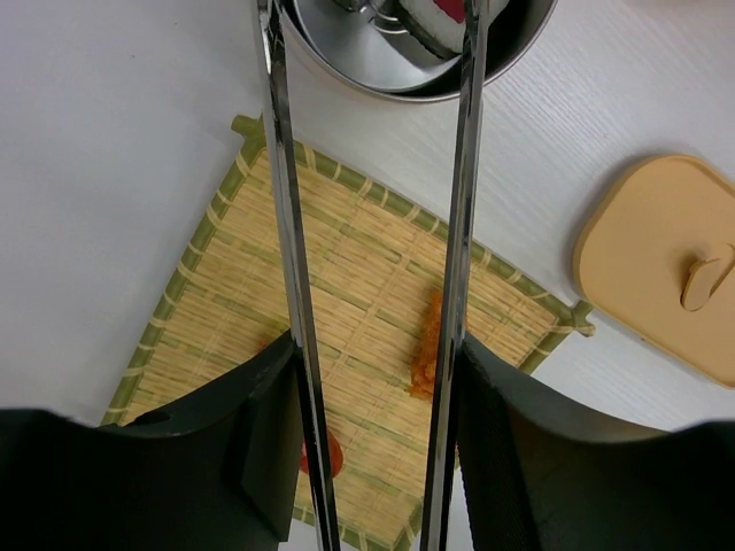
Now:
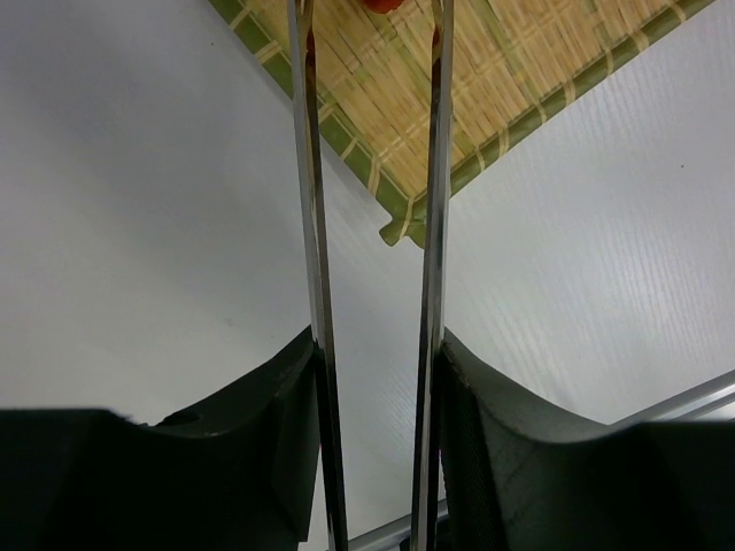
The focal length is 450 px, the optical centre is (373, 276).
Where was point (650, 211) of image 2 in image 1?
hidden
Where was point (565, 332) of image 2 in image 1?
out of view
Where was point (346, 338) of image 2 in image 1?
out of view
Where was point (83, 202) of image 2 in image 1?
out of view
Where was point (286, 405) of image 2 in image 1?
on the gripper
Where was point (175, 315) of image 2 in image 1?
out of view
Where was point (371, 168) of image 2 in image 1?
[360, 538]
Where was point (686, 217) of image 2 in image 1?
hidden
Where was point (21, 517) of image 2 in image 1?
on the gripper
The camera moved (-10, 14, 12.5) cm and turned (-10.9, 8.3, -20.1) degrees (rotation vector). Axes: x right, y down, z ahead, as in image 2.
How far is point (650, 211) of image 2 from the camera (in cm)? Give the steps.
Match in image 1: hidden, so can't triangulate
Depth ≈ 23.2 cm
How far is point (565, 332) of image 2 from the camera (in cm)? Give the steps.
Match in image 1: out of view, so can't triangulate
Depth ≈ 26.9 cm
